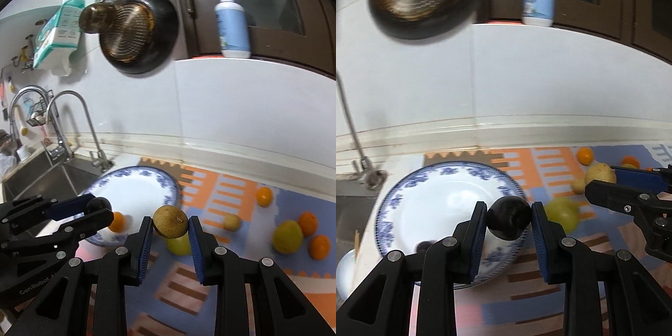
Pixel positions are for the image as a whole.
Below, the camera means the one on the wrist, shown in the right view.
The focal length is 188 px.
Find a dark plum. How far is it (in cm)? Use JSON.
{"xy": [509, 222], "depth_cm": 11.2}
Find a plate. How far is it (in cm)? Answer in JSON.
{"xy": [438, 196], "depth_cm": 26.8}
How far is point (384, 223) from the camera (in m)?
0.210
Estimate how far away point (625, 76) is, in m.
0.351
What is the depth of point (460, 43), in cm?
27.8
